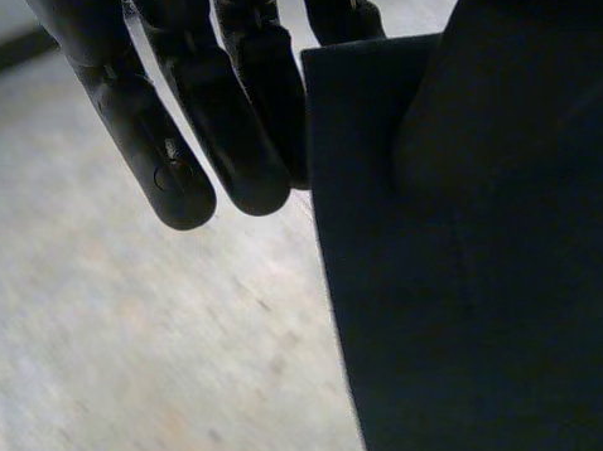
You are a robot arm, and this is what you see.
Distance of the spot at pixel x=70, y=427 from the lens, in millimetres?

603 millimetres

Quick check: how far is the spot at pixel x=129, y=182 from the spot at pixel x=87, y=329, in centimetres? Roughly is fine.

27 centimetres

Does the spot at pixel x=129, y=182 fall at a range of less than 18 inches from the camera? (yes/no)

no

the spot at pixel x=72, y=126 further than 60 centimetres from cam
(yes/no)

yes

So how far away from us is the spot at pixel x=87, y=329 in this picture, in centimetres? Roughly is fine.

69 centimetres

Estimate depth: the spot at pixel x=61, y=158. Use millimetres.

932 millimetres

